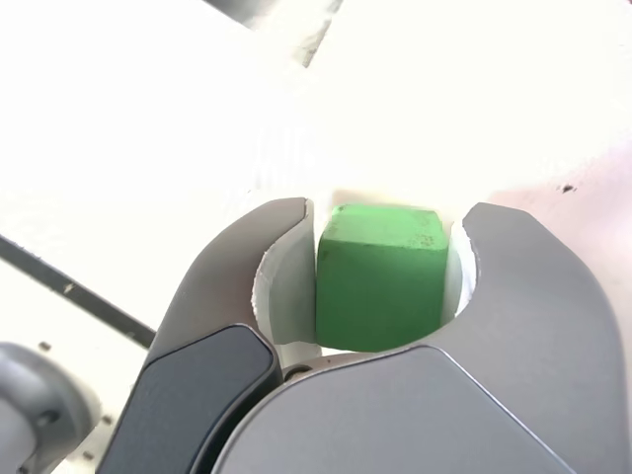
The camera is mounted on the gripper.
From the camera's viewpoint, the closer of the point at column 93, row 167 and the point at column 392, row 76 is the point at column 392, row 76.
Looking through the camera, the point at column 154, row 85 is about 16.5 cm away.
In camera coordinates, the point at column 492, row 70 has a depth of 13.4 cm.
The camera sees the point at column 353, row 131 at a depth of 15.4 cm.
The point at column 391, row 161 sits 15.5 cm from the camera.
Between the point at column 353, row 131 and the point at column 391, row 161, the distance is 1.9 cm.
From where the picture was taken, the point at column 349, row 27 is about 13.9 cm away.
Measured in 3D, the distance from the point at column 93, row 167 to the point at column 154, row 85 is 5.7 cm.
